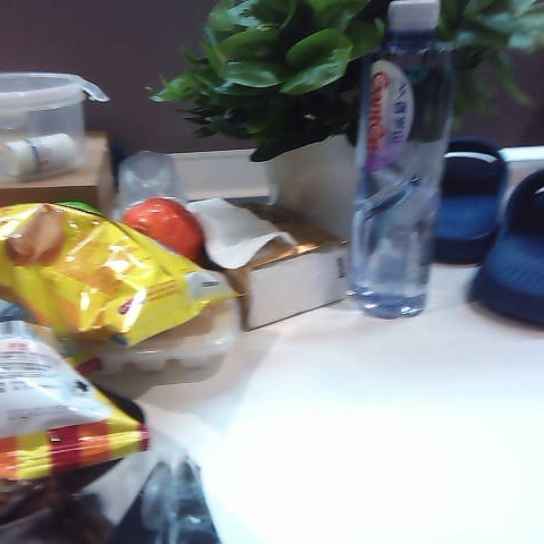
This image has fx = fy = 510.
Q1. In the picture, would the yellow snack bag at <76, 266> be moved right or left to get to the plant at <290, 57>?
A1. Right

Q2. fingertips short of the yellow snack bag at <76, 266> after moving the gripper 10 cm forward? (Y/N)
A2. Y

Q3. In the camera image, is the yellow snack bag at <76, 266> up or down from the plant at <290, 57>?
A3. Down

